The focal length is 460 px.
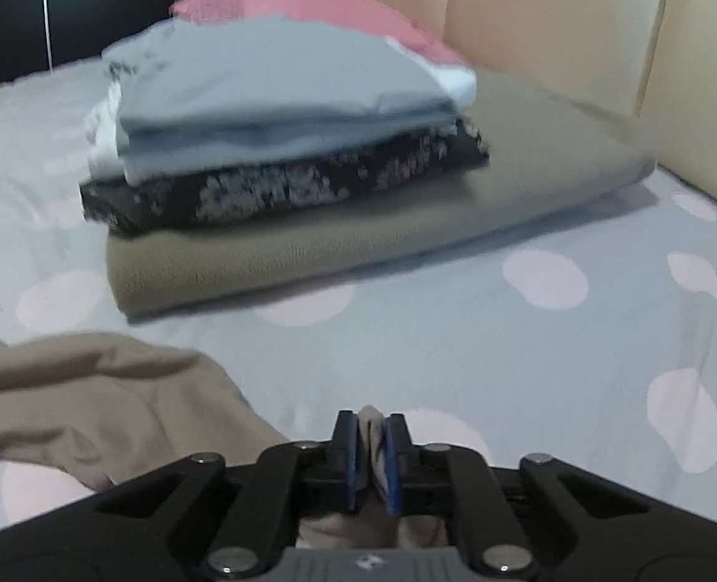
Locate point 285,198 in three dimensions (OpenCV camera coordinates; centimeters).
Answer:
(-4.7, -5.9, 29.4)

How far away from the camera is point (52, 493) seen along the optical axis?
17.1 centimetres

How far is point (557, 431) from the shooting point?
22.0cm

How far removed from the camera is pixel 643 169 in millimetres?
418

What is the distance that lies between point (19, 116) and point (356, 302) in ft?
2.879

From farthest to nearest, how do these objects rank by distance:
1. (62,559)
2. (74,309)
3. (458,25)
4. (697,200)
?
1. (458,25)
2. (697,200)
3. (74,309)
4. (62,559)

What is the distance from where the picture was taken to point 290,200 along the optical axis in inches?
11.63

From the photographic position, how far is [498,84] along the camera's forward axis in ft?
1.668

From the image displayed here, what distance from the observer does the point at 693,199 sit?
19.73 inches

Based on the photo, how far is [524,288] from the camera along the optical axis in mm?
317

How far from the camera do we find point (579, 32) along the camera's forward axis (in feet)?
2.033

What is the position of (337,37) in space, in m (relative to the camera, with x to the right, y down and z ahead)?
(-0.017, -0.203, 0.334)

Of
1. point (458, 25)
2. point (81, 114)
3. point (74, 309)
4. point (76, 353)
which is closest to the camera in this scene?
point (76, 353)

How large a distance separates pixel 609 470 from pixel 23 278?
16.36 inches

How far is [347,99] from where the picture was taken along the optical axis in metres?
0.265

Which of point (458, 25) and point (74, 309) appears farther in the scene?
point (458, 25)

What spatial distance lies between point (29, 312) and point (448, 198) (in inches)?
12.28

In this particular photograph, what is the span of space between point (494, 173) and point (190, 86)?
230 mm

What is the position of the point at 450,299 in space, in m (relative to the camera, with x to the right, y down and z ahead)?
(0.060, 0.005, 0.303)

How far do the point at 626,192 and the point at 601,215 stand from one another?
0.330 feet

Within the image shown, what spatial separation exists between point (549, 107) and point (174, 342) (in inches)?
17.39

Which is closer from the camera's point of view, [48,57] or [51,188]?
[51,188]

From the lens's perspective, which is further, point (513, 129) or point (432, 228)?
point (513, 129)
